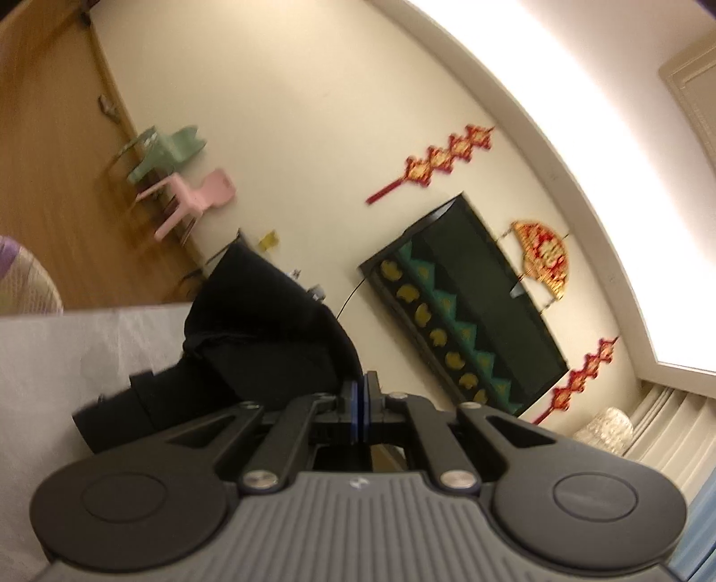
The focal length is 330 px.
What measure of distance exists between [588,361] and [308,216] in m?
2.31

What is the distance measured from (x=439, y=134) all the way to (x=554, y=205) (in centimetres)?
98.8

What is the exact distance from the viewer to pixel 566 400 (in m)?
2.12

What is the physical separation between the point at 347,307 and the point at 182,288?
978mm

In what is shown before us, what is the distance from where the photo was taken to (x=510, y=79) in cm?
181.4

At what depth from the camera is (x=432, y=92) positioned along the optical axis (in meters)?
2.03

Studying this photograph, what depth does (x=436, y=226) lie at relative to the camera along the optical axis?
76.59 inches

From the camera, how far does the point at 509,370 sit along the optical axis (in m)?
1.97

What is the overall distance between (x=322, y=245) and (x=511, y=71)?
6.245 ft

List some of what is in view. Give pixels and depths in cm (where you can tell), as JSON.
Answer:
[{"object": "TV", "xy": [465, 305], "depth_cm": 194.8}, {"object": "grey table", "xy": [67, 353]}, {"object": "black garment", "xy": [251, 344], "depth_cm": 16.3}]

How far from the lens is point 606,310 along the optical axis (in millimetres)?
2134

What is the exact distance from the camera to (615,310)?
82.97 inches

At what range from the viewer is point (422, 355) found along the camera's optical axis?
1.97 m

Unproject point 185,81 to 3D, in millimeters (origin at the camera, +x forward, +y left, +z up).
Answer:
(1914, 1390, 1766)

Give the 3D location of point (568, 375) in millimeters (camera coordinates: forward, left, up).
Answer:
(2113, -1546, -521)
